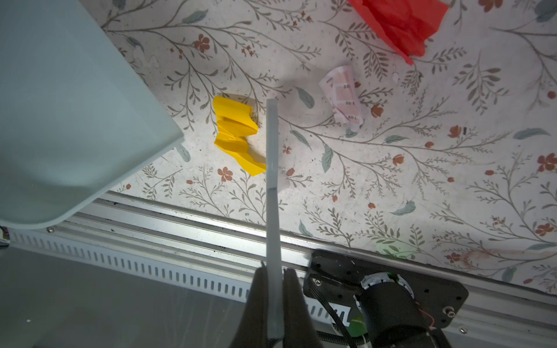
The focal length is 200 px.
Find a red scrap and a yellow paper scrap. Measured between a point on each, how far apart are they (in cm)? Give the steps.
Red scrap: at (398, 21), depth ≈ 16.9 cm
Yellow paper scrap: at (237, 132), depth ≈ 21.0 cm
Difference across the image ≈ 17.0 cm
Depth difference = 21.0 - 16.9 = 4.1 cm
Distance = sqrt(difference across the image^2 + depth difference^2) = sqrt(17.0^2 + 4.1^2) = 17.5 cm
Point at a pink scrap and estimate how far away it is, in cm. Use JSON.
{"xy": [343, 96], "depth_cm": 18.4}
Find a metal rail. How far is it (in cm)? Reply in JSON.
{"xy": [180, 229], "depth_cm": 27.3}
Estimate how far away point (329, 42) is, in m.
0.19
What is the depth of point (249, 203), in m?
0.25
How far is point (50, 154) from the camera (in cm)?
13.1
